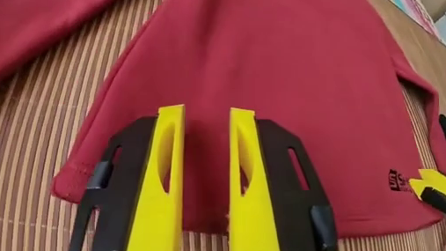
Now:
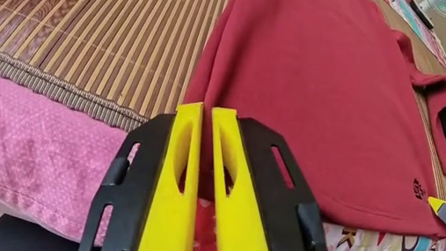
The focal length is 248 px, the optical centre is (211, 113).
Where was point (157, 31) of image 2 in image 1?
out of view
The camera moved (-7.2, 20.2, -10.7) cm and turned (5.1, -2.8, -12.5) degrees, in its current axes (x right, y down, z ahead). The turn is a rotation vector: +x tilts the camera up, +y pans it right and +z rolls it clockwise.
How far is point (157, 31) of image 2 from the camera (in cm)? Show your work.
Same point in image 1: out of view, so can't triangulate
Depth by eye ≈ 23.7 cm
